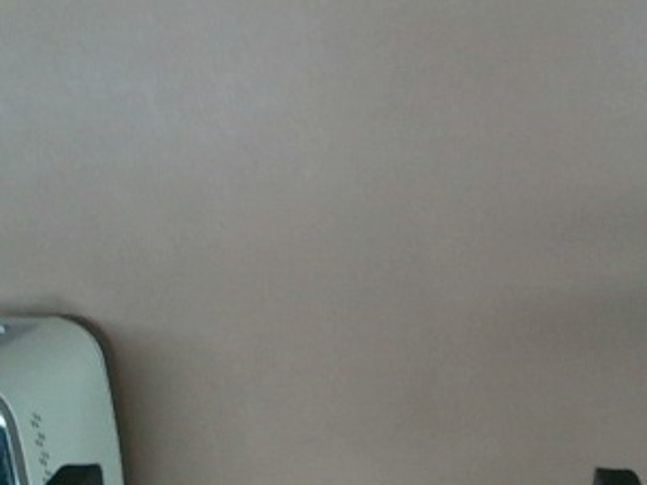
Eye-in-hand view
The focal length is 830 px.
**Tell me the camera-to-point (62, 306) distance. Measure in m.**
0.708 metres

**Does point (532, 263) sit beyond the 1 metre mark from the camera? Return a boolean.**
false

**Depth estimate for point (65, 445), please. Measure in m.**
0.615 metres

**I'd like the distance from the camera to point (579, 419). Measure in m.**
0.679 metres

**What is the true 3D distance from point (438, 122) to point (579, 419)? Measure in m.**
0.273 metres

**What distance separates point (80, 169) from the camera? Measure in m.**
0.692 metres

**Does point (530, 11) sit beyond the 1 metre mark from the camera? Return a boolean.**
false

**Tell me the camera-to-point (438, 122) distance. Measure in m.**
0.659 metres

